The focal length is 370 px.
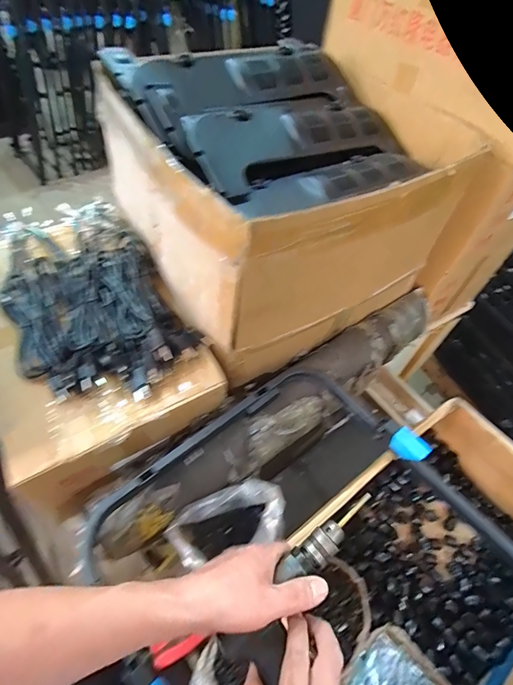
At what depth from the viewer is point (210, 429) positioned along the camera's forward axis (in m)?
0.615

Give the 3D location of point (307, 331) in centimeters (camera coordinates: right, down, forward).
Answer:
(9.8, -2.1, 71.4)

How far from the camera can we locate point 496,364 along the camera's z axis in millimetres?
1610

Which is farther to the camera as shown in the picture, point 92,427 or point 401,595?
point 401,595

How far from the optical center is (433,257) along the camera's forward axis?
0.839 m

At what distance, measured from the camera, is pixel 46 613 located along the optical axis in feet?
1.080

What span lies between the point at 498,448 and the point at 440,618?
317 millimetres

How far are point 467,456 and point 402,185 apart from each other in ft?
1.890

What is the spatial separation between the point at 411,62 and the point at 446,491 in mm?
872

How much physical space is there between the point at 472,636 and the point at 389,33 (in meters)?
1.124

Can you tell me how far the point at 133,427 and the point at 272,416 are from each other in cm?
24.3

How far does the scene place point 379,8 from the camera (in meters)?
0.714

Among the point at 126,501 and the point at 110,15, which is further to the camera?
the point at 110,15

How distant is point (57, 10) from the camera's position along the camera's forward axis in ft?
6.539

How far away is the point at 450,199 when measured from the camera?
0.696 metres

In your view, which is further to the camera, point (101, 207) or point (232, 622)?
point (101, 207)

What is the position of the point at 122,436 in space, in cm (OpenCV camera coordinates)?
(-20.5, 14.4, 56.4)

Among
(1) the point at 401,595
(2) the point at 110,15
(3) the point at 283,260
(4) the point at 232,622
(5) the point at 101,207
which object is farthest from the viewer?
(2) the point at 110,15

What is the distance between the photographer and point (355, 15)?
76.1 cm

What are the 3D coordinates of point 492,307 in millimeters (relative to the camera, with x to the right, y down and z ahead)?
(990, -147, 1548)

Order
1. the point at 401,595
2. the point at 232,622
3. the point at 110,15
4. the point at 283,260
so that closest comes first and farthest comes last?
1. the point at 232,622
2. the point at 283,260
3. the point at 401,595
4. the point at 110,15

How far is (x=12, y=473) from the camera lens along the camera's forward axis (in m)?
0.518

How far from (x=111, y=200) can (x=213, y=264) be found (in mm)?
456
